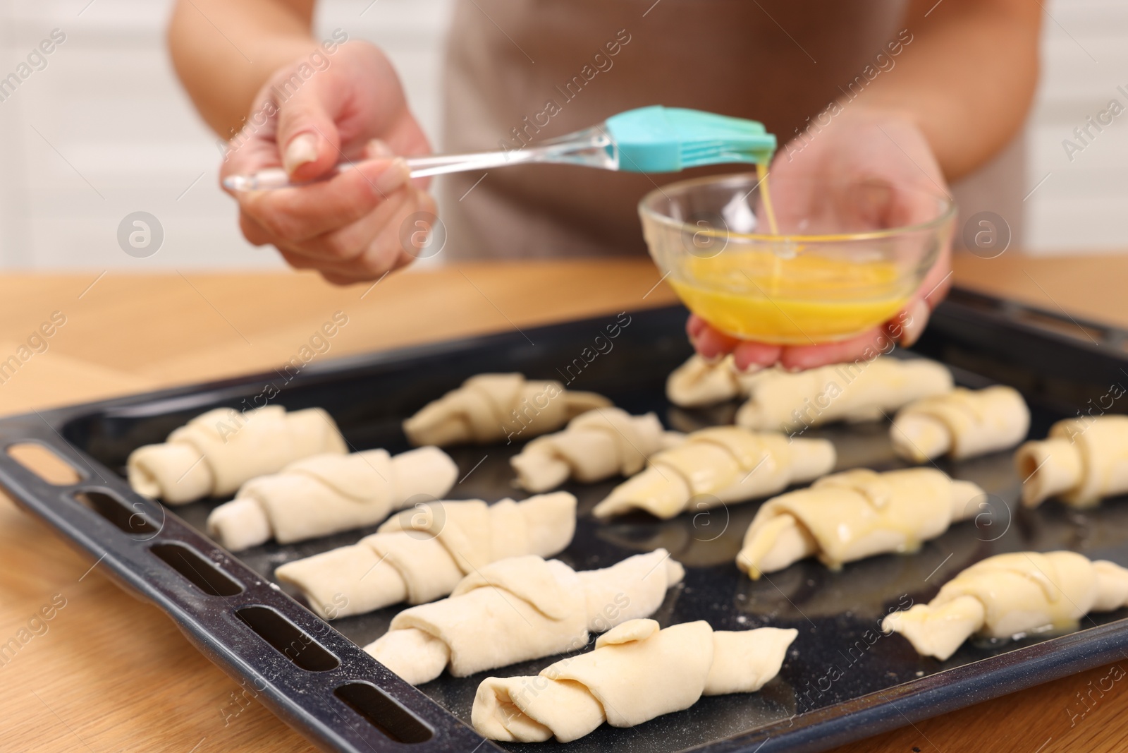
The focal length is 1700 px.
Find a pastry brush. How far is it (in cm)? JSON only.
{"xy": [598, 146], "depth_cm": 61.8}
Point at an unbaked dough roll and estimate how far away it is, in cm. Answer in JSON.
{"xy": [629, 681], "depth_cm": 51.0}
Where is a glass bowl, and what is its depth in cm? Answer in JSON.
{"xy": [797, 256], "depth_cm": 63.5}
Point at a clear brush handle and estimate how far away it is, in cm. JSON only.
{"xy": [426, 166], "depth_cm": 59.7}
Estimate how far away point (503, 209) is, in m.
0.927
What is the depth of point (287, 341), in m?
0.814
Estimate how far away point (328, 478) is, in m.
0.623
